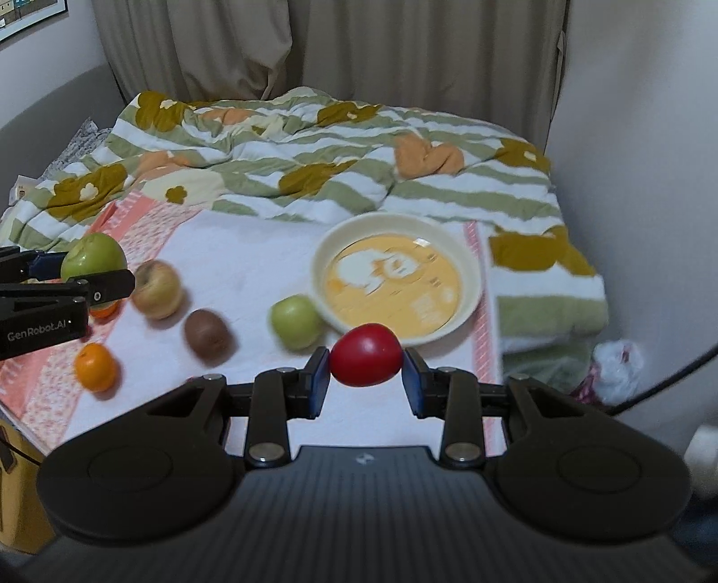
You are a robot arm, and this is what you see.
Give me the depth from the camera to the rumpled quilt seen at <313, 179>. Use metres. 0.841 m.
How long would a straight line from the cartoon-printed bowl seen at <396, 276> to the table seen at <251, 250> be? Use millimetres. 201 mm.
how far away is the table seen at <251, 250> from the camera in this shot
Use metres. 0.445 m.
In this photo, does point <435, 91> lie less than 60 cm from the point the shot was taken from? No.
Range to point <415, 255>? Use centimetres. 43.3 cm.
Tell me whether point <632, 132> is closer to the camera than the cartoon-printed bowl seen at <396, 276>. No.
